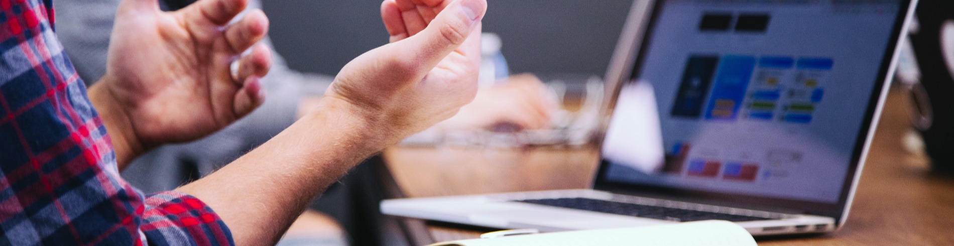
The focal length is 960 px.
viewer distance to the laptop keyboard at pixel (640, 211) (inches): 32
